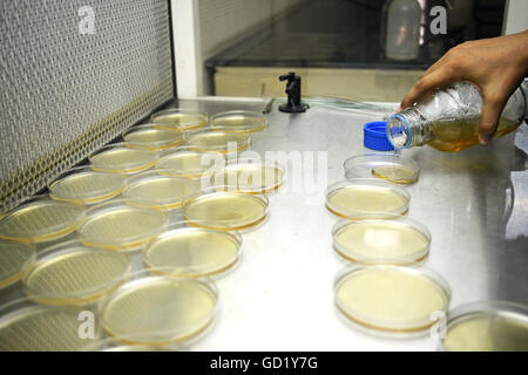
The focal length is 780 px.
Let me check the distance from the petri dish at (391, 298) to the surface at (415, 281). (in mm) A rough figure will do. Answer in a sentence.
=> In the real scene, the petri dish at (391, 298) and the surface at (415, 281) are separated by 31 mm, point to point.
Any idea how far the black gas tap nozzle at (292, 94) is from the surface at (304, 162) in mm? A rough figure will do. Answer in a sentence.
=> The straight-line distance between the black gas tap nozzle at (292, 94) and the surface at (304, 162) is 207 mm.
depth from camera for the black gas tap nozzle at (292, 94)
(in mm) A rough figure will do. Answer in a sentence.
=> Along the camera's viewing axis, the black gas tap nozzle at (292, 94) is 1055 mm out.
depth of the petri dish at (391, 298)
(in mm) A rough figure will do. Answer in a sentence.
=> Along the camera's viewing axis, the petri dish at (391, 298) is 625 mm out.
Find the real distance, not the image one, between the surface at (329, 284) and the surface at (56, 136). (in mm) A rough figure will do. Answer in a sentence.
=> A straight line from the surface at (329, 284) to the surface at (56, 136) would be 364 mm long.
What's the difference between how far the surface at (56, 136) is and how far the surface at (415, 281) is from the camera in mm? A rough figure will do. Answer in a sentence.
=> The difference in camera distance, the surface at (56, 136) minus the surface at (415, 281), is 196 mm.
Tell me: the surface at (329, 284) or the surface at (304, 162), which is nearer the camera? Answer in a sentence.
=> Between the surface at (329, 284) and the surface at (304, 162), the one more in the foreground is the surface at (329, 284).
